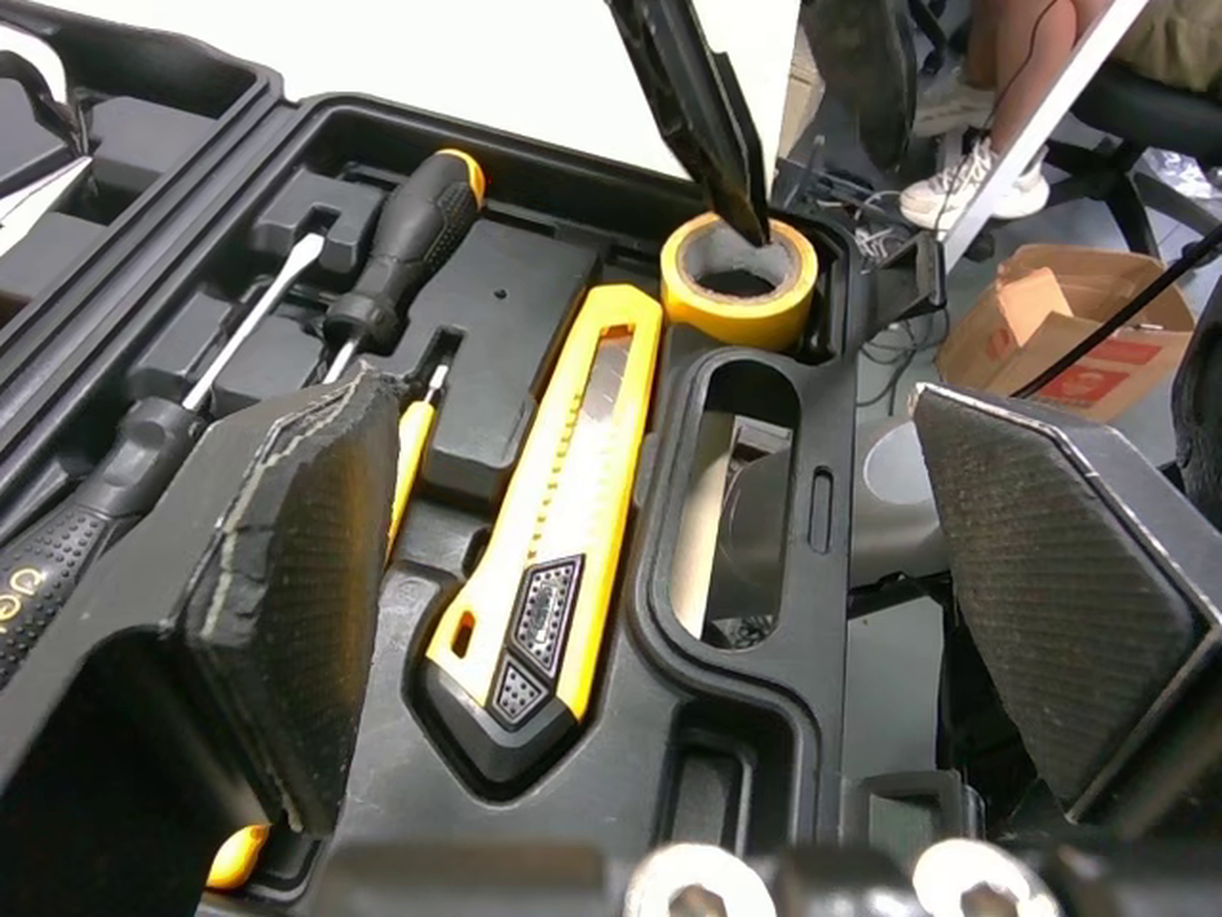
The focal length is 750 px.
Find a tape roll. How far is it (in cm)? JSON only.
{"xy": [745, 295], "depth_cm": 23.0}
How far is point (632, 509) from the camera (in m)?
0.186
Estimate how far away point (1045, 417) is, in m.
0.078
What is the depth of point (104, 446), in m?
0.178
